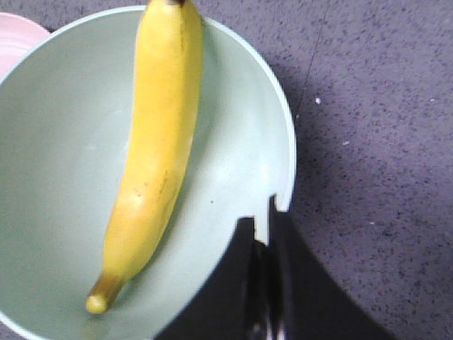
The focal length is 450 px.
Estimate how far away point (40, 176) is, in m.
0.305
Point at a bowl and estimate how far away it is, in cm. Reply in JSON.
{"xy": [47, 144], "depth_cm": 31.0}
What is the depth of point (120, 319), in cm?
25.5
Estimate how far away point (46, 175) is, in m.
0.308
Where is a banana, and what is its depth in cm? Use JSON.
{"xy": [169, 35], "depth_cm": 24.8}
